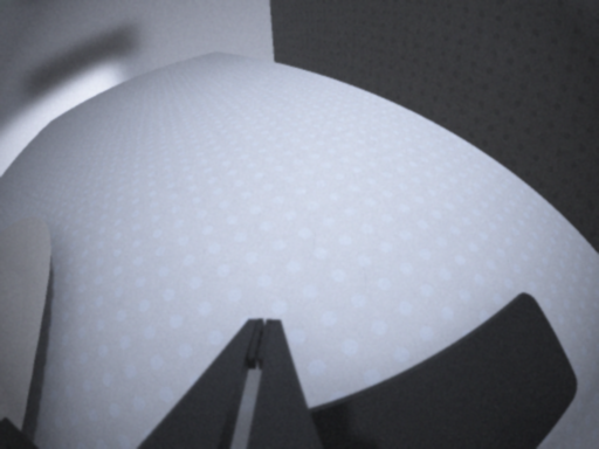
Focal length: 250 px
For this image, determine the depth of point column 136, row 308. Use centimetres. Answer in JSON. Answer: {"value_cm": 10.4}
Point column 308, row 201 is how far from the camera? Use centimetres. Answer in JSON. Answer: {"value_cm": 15.3}
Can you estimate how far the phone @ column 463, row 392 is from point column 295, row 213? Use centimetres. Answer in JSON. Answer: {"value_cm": 12.8}
